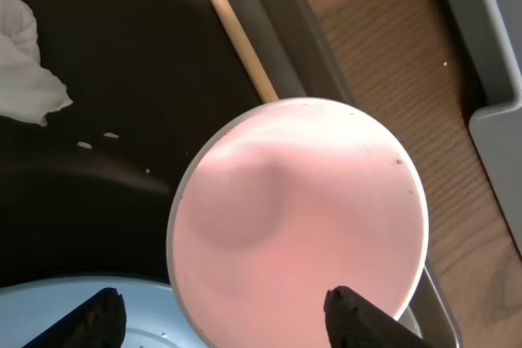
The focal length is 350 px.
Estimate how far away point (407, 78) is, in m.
0.19
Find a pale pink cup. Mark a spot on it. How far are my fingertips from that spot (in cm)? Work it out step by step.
Where the fingertips would meet: at (219, 307), depth ≈ 9.5 cm
Pale pink cup: at (298, 218), depth ≈ 15.5 cm
Forward = object depth - fingertip depth = 15.5 - 9.5 = 6.0 cm
Right of the fingertips ≈ 3.5 cm
Down from the fingertips ≈ -1.8 cm
Distance = √(forward² + right² + down²) = √(6.0² + 3.5² + (-1.8)²) = 7.2 cm
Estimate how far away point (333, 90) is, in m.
0.18
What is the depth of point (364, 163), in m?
0.11
